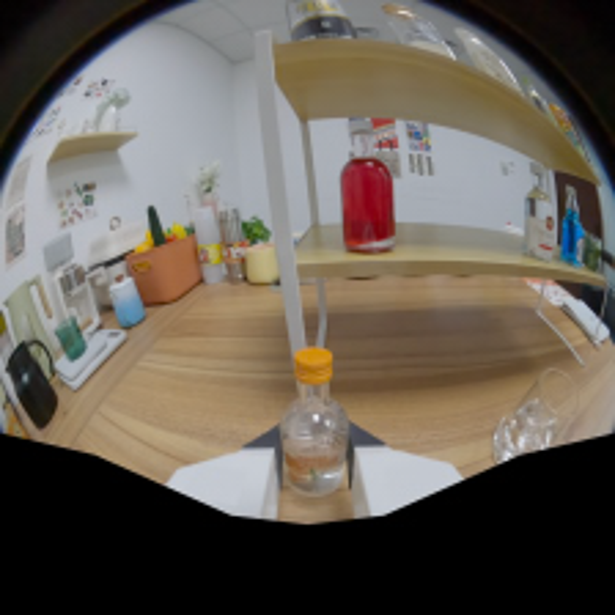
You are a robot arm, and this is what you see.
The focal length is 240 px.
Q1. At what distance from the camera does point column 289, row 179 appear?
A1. Around 176.1 centimetres.

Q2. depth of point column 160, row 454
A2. 17.9 centimetres.

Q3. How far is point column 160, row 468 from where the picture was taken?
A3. Its depth is about 16.3 centimetres.

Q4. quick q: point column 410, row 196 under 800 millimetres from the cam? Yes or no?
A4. no

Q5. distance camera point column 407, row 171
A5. Close to 159.3 centimetres.

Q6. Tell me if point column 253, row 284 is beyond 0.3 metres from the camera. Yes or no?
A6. yes

